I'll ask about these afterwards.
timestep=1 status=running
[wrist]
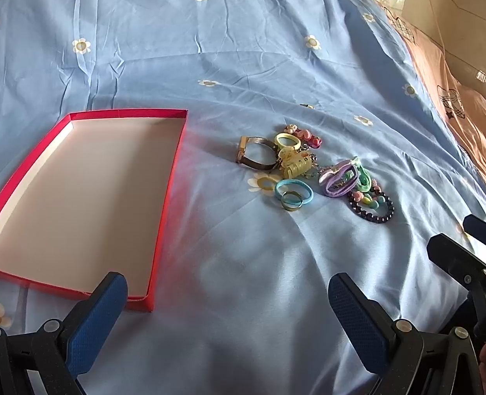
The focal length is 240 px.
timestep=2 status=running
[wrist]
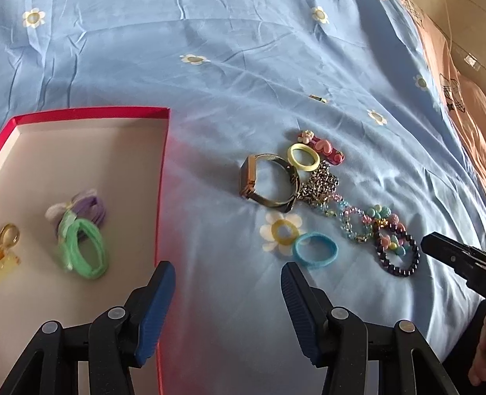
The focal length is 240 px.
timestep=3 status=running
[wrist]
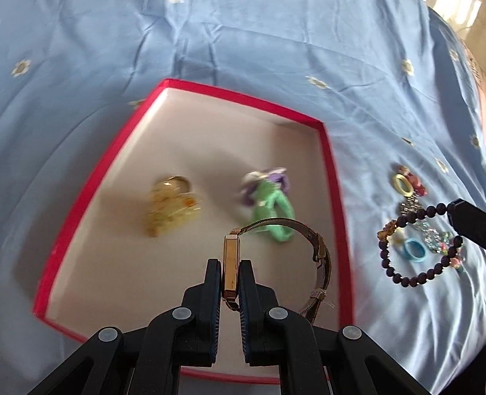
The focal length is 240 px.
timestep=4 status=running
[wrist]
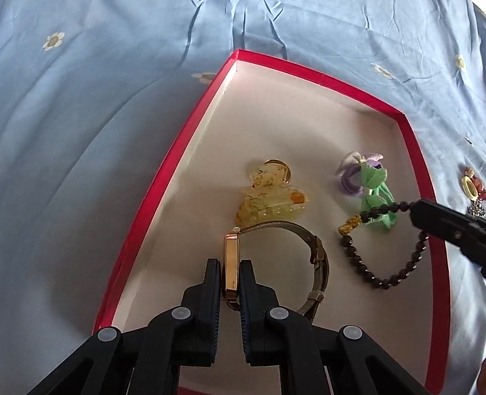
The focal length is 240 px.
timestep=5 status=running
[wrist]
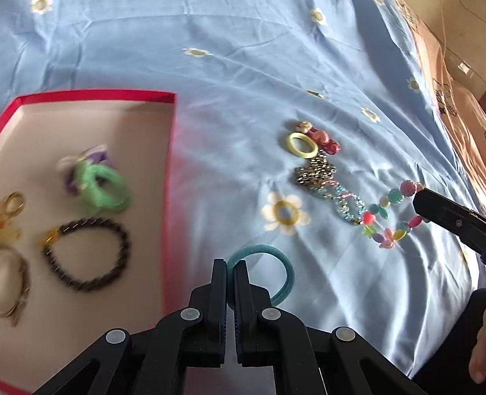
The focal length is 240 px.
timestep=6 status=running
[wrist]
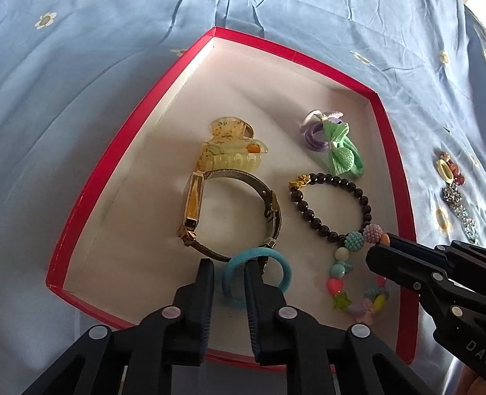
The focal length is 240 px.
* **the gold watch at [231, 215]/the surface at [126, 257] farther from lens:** gold watch at [231, 215]
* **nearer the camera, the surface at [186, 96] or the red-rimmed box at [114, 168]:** red-rimmed box at [114, 168]
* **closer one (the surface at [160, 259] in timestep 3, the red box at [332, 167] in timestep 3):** surface at [160, 259] in timestep 3
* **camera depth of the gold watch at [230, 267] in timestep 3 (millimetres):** 109
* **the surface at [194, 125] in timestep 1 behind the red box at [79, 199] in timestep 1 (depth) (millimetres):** 129
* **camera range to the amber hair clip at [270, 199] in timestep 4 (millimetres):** 134
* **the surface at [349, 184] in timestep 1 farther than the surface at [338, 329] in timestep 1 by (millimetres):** 115
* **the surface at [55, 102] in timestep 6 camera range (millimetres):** 163
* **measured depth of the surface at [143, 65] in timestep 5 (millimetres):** 288
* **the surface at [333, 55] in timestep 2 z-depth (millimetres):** 452
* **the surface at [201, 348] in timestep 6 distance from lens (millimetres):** 66
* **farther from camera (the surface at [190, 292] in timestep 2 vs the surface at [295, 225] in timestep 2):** surface at [295, 225] in timestep 2
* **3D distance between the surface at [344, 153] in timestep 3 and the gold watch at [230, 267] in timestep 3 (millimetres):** 260
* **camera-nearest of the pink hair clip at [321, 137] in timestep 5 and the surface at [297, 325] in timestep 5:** surface at [297, 325] in timestep 5
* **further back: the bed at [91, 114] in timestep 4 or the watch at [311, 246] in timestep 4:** bed
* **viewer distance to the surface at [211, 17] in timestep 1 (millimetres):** 485
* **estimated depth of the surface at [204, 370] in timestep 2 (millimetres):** 123
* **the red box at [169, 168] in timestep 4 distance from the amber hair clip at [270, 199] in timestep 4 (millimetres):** 61
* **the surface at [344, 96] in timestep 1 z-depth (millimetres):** 545
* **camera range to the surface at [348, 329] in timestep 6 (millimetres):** 67
